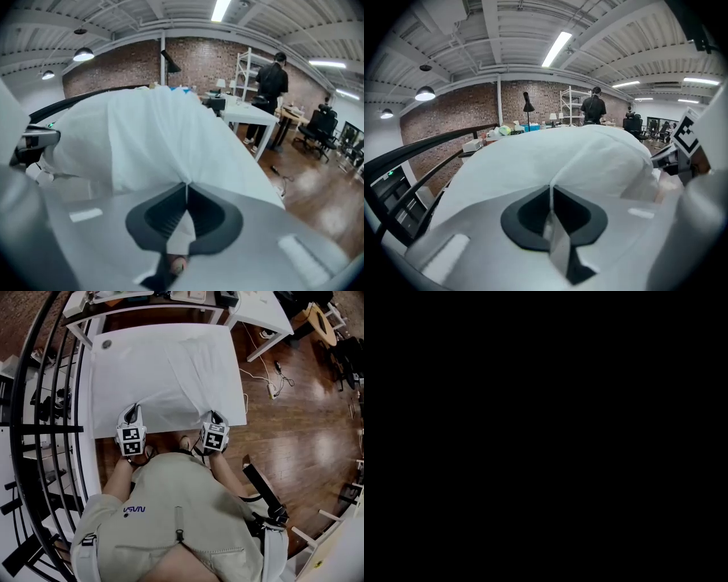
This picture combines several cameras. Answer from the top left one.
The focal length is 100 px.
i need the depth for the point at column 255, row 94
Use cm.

about 234.9 cm

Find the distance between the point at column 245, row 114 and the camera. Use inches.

about 26.8 in

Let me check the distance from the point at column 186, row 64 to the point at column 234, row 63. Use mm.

about 1391 mm

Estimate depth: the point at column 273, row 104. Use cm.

about 94.5 cm

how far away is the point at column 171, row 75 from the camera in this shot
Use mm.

about 2357 mm

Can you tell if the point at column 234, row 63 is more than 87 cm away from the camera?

yes

